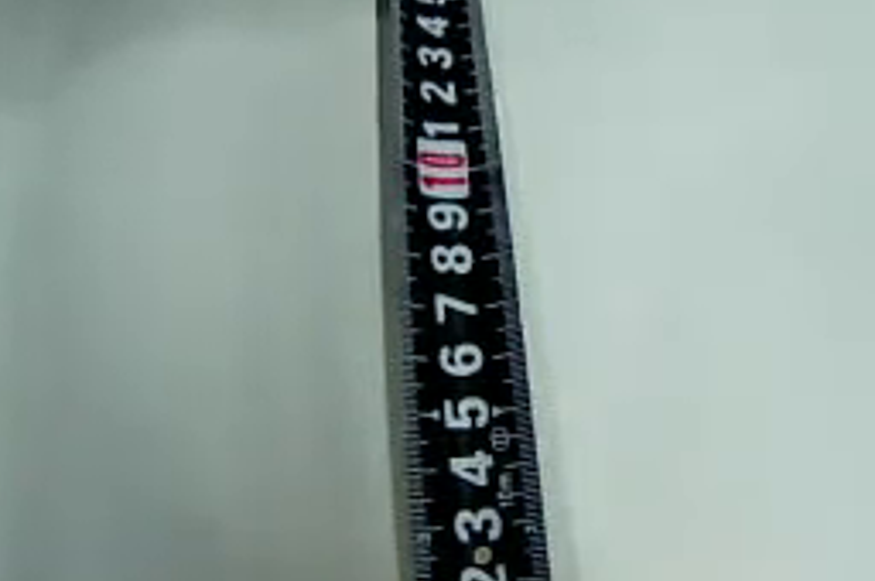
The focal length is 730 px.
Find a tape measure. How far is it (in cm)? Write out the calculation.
Pixel: (463, 422)
Opposite edges: (394, 290), (513, 276)
Span in the image = sqrt((513 - 394)^2 + (290 - 276)^2) = 120 px
True span ≈ 2.2 cm
Distance from the camera = focal length * true span / span in the image = 730 * 2.2 / 120 = 13.4 cm
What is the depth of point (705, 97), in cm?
16.1
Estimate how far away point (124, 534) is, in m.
0.136
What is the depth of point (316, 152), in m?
0.161
